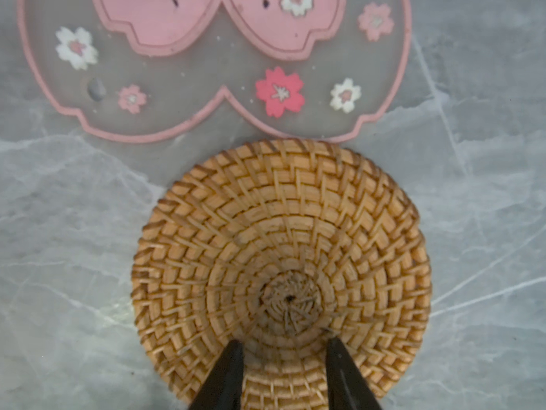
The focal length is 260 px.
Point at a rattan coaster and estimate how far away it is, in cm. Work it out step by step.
Position in the image: (283, 266)
Endpoints: (132, 287), (431, 287)
Size in the image = 431 − 132 = 299 px
Real size ≈ 10.5 cm
Distance = focal length × real size ÷ size in the image = 260 × 10.5 ÷ 299 = 9.1 cm
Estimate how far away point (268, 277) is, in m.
0.093
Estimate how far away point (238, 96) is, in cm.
8.8
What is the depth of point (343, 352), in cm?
8.4
